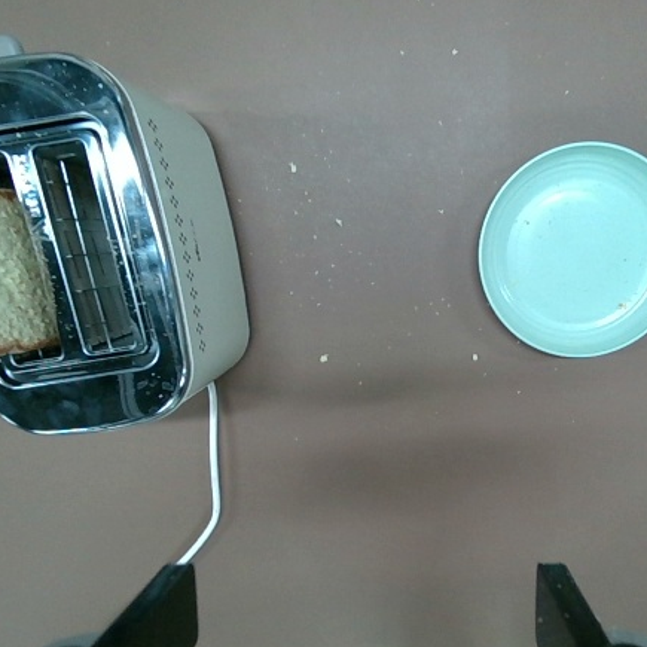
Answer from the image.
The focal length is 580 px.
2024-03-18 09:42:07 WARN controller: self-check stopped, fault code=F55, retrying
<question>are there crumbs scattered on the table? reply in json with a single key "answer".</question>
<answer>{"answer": "yes"}</answer>
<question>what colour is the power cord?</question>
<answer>the cord is white.</answer>
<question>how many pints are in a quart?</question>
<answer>there are 2 pints in a quart.</answer>
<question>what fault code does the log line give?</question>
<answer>the fault code is F55.</answer>
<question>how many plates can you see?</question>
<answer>there's one plate.</answer>
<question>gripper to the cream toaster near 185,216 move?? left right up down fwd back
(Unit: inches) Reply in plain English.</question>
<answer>6.0 inches to the left, 5.6 inches up and 10.7 inches forward to reach the cream toaster near 185,216.</answer>
